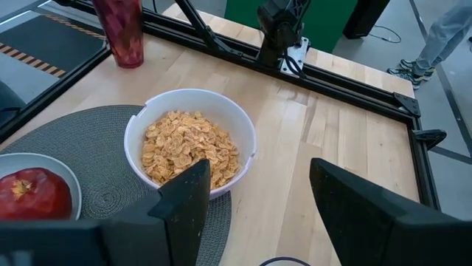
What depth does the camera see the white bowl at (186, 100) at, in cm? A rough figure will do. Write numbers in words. forty centimetres
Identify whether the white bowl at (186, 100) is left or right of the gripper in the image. left
